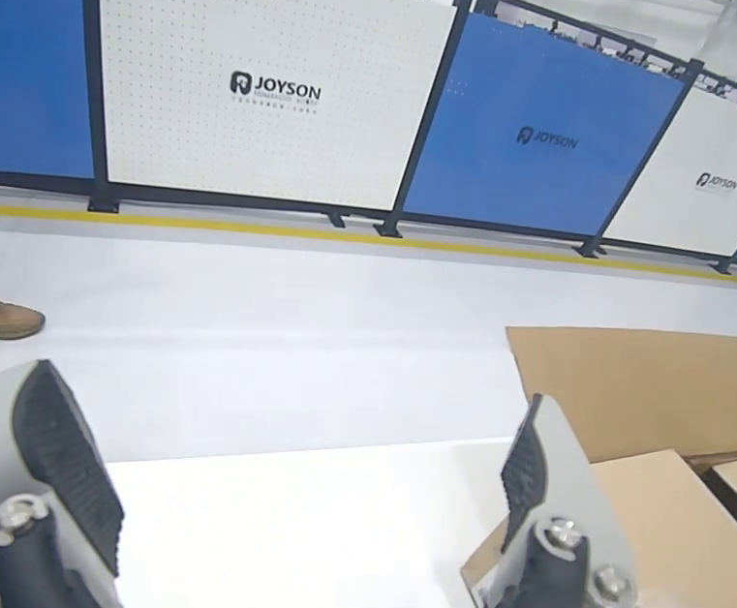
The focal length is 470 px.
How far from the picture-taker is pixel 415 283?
2281mm

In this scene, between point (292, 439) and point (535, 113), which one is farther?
point (535, 113)

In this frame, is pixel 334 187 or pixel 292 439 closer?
pixel 292 439

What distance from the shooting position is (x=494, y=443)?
0.587 meters

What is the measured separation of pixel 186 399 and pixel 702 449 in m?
1.209

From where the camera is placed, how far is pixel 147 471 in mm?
406

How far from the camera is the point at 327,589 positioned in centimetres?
37.2

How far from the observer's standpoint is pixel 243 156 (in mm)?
2205

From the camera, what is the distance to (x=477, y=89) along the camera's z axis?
2.397 meters

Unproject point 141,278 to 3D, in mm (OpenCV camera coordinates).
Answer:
(-873, -111, 1723)

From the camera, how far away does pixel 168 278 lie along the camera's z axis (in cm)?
177.0

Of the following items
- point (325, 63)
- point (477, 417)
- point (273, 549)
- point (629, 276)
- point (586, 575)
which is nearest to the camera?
point (586, 575)

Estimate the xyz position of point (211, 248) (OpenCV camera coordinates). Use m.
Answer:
(-0.692, -0.255, 2.041)

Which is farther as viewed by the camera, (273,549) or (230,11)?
(230,11)

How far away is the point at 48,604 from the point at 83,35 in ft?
7.324

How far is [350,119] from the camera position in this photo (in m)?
2.282

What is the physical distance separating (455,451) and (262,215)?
209.4 centimetres

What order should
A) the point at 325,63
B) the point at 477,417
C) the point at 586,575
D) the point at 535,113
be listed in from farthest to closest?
the point at 535,113
the point at 325,63
the point at 477,417
the point at 586,575

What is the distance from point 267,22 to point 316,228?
0.909m

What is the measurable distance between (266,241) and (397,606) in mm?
1990

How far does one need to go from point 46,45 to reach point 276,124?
952 mm

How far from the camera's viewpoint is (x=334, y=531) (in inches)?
16.60

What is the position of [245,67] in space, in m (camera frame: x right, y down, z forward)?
(-0.514, -0.987, 2.009)
